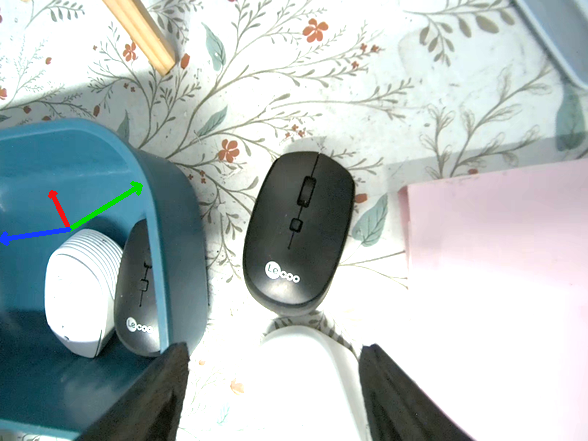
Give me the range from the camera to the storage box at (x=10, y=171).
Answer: 17.9 centimeters.
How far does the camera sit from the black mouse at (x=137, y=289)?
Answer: 16.0 centimeters.
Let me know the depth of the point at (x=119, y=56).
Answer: 17.9 centimeters.
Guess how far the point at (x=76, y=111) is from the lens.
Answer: 19.0 centimeters.
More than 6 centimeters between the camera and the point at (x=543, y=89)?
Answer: Yep.
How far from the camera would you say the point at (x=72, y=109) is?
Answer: 19.0 centimeters.
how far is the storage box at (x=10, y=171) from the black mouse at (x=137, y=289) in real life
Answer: 14.6 centimeters.
